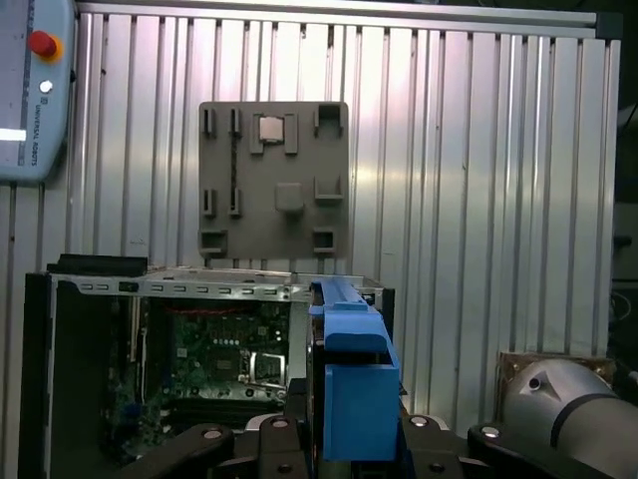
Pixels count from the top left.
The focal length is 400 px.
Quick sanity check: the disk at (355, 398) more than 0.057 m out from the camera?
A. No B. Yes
B. Yes
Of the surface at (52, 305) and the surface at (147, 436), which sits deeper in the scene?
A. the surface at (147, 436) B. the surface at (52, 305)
A. the surface at (147, 436)
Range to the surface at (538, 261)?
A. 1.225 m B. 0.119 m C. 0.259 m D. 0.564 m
D. 0.564 m
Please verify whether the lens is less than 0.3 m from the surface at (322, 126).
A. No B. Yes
A. No
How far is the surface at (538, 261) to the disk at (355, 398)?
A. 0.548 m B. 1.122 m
A. 0.548 m
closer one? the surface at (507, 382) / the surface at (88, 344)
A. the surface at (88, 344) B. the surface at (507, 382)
A. the surface at (88, 344)
